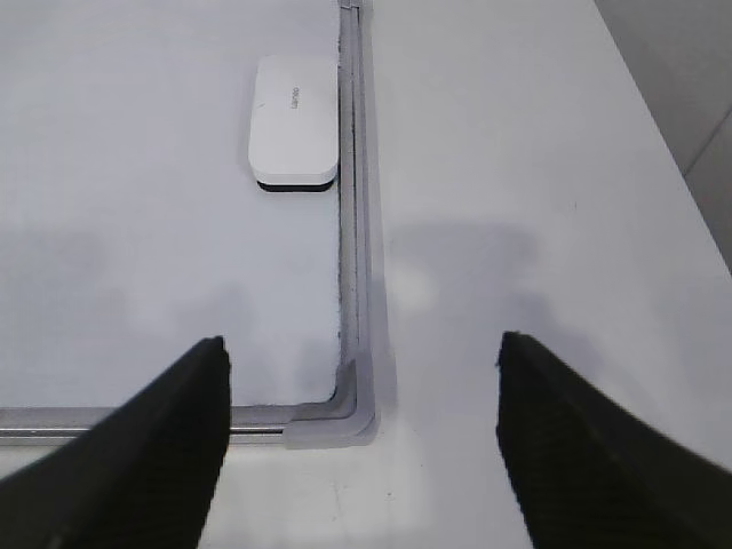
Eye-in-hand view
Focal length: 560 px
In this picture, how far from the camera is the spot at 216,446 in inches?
The z-distance from the camera to the spot at 216,446 is 4.3 in.
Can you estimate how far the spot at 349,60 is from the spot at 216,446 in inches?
The estimated distance from the spot at 349,60 to the spot at 216,446 is 17.3 in.
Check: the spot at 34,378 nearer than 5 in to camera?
nope
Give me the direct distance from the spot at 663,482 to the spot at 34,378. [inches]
The vector from the spot at 663,482 to the spot at 34,378 has a length of 13.0 in.
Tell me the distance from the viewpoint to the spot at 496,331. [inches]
The spot at 496,331 appears at a camera distance of 13.7 in.
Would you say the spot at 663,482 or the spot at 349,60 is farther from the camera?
Comparing the spot at 349,60 and the spot at 663,482, the more distant object is the spot at 349,60.
